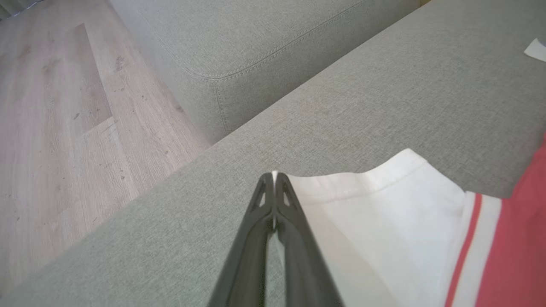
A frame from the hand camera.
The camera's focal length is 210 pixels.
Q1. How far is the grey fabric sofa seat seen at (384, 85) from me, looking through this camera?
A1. 0.211 m

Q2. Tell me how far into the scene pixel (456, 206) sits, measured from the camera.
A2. 0.132 m

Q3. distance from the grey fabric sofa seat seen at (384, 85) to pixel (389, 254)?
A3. 0.166 m

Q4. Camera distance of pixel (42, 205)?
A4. 0.669 m

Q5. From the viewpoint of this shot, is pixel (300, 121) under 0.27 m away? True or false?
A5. True

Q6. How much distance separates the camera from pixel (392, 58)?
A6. 0.235 m

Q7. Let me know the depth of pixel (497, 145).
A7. 0.154 m

